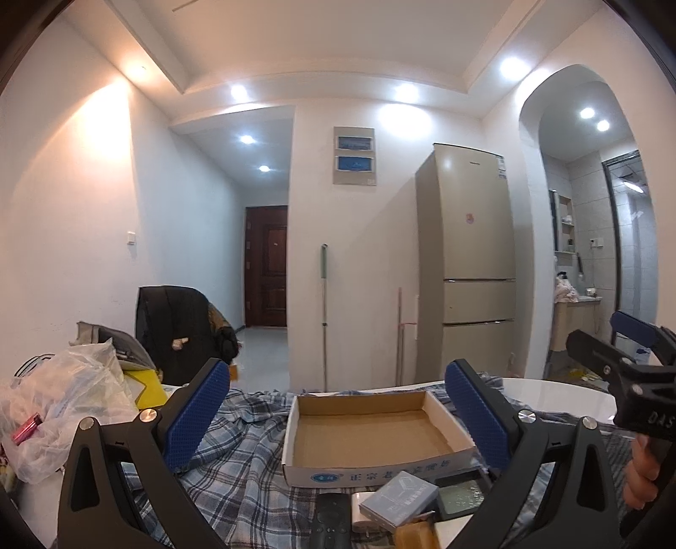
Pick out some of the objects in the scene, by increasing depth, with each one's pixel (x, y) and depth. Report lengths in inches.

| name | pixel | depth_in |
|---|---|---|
| open cardboard box | [361, 440] | 13.5 |
| yellow bag | [154, 395] | 14.0 |
| black office chair | [173, 324] | 49.9 |
| beige refrigerator | [467, 303] | 52.9 |
| brown wooden door | [265, 232] | 173.4 |

